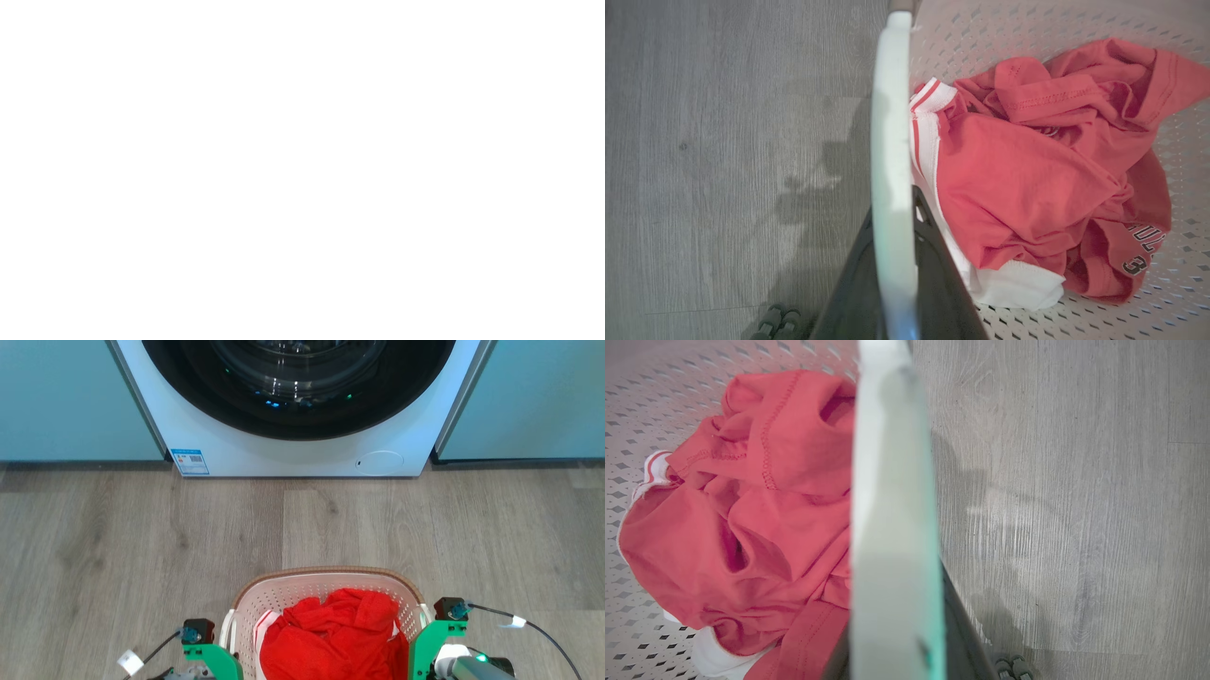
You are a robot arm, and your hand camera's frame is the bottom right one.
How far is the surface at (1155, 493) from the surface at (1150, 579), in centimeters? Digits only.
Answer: 12.2
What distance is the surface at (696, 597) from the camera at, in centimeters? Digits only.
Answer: 14.6
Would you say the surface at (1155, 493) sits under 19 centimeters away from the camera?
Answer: No.
